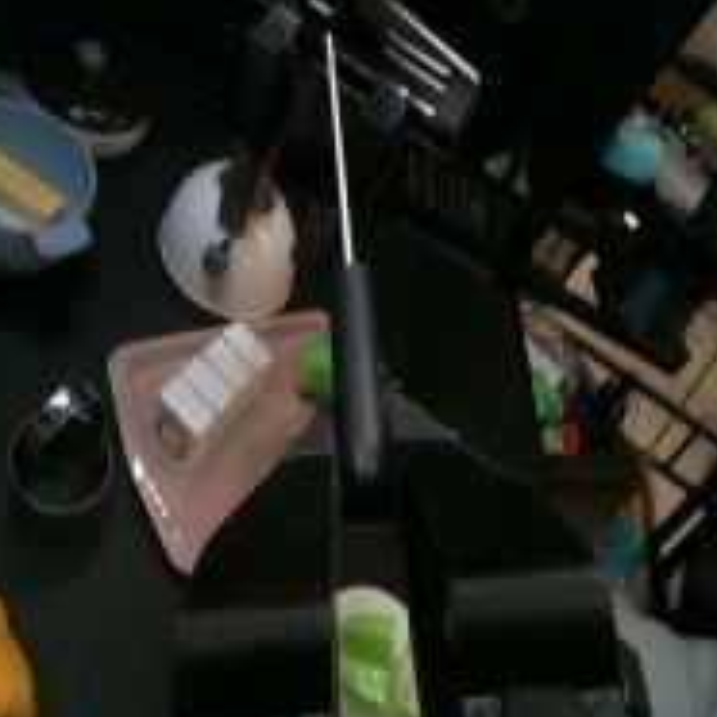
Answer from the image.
Prompt: what depth is the surface at (x=634, y=40) at
(in meters) Roughly is fine. Return JSON.
Response: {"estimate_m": 0.69}

Prompt: From the camera's viewpoint, is the surface at (x=9, y=599) closer in than the surface at (x=649, y=514)? Return JSON.
Response: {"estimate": true}

Prompt: Quick one: depth of the surface at (x=526, y=267) in meters? Roughly is fine. Return JSON.
Response: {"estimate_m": 0.75}

Prompt: From the surface at (x=9, y=599), how far is the surface at (x=649, y=514) in meters? Roughly is fine. Return JSON.
Response: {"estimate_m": 1.42}

